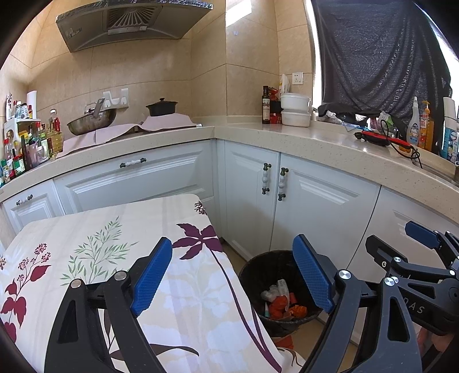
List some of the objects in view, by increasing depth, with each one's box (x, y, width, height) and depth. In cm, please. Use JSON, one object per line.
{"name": "black trash bin", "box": [238, 250, 84, 87], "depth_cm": 54.0}
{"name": "white plastic container", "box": [281, 93, 29, 20], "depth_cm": 83.6}
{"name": "black cooking pot", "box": [146, 98, 32, 18], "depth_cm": 86.4}
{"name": "white plastic container", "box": [281, 111, 30, 16], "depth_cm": 90.0}
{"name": "dark glass bottle", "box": [262, 86, 8, 38], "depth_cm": 90.6}

